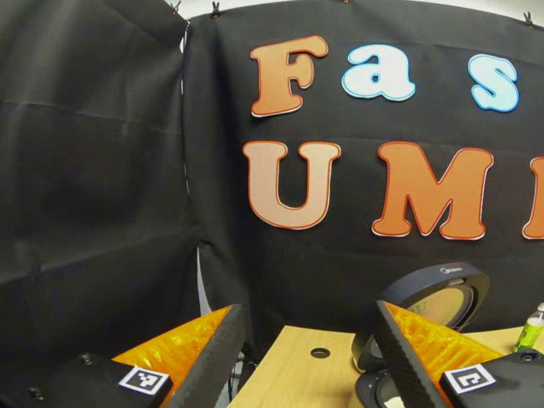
In the actual world, point (158, 19) is how far from point (300, 365) (m)? -> 1.356 meters.
Depth-wise, which is further back, point (300, 365) or point (86, 290)? -> Point (300, 365).
i need the depth for point (158, 19)
I need it in m. -> 0.747 meters.
Give me the depth of point (419, 239). I need it in m. -> 0.745 meters.
Where along the depth axis is point (310, 352), counting from the camera (m)? -> 0.706 meters.
Point (67, 174) — depth (m)? -> 0.515 meters.
From this vantage point, how far off is point (375, 47) (m)? -> 0.727 meters.
Let me check the distance from point (67, 174) to point (375, 47). I need it in m. -> 0.977 meters.
